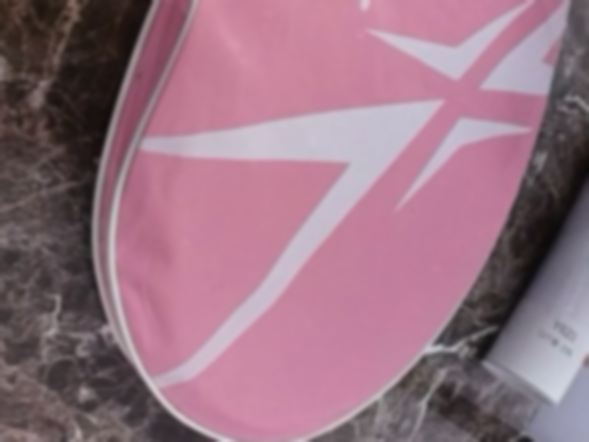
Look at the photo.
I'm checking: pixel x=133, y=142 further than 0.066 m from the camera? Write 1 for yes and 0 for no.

1

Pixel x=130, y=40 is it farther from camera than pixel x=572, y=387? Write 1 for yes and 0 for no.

0

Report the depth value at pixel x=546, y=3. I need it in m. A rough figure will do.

approximately 0.23 m

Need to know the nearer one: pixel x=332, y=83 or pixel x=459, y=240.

pixel x=332, y=83

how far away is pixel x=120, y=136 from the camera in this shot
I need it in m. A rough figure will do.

approximately 0.13 m

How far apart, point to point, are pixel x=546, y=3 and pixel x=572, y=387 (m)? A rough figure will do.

approximately 0.50 m

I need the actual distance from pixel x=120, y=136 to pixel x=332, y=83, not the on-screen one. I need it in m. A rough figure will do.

approximately 0.07 m

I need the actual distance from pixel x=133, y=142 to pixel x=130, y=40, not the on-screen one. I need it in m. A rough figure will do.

approximately 0.03 m

